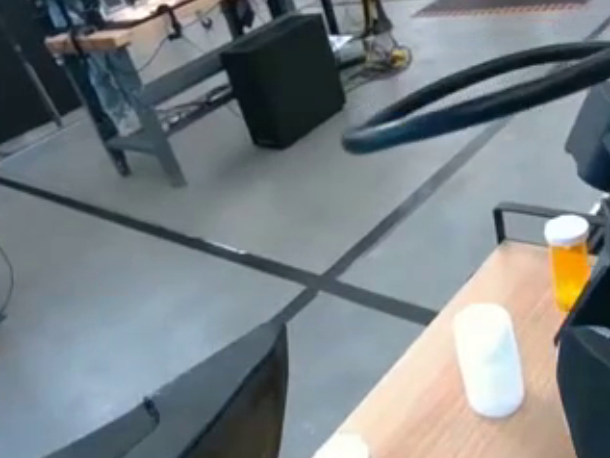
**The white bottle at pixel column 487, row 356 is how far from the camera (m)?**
0.340 metres.

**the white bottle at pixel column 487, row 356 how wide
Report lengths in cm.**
3.2 centimetres.

